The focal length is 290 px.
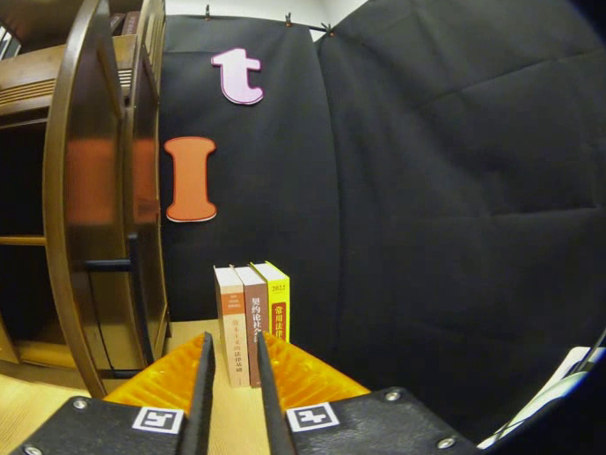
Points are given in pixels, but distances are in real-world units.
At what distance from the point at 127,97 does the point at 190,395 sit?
18.38 inches

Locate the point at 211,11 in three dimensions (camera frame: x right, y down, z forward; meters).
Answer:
(-0.393, -1.304, 1.022)

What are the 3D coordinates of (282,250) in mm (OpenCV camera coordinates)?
(-77, 102, 1098)

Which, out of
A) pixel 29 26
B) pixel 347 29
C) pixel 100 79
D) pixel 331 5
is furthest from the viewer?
pixel 331 5

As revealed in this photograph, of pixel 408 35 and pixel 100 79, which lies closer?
pixel 100 79

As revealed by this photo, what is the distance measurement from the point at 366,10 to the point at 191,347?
4.774 ft

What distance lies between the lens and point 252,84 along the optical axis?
1022 millimetres

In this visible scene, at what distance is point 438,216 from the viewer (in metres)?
0.81

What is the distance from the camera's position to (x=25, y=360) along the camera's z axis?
0.30m

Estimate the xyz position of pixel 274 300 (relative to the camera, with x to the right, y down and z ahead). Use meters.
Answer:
(-0.048, 0.158, 0.520)

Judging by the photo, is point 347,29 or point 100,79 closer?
point 100,79

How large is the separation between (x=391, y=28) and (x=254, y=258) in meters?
1.18

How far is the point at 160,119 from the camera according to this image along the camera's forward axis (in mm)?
869

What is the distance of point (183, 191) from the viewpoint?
928mm

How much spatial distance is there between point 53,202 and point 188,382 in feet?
0.38

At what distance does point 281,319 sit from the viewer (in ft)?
1.74

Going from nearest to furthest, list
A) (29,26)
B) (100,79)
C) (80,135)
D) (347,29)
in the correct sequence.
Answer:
(80,135), (100,79), (29,26), (347,29)

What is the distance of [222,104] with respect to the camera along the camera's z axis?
0.97 meters

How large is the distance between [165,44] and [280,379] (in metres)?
1.33

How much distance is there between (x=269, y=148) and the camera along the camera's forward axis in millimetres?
1057

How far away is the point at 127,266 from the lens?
144mm

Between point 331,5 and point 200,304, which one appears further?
point 331,5

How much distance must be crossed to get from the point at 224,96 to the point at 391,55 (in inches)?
27.69
